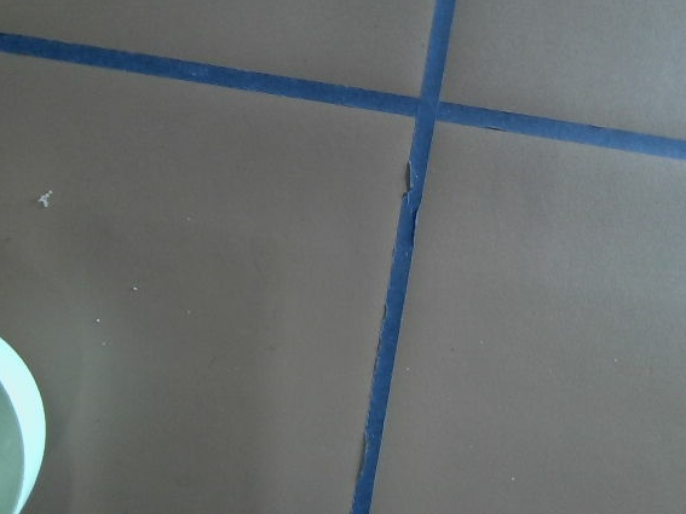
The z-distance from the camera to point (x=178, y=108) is 29 centimetres.
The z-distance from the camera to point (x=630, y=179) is 29 centimetres.
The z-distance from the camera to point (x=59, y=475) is 31 centimetres.
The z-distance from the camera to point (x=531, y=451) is 31 centimetres.
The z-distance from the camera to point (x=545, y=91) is 29 centimetres.
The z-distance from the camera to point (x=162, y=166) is 29 centimetres.
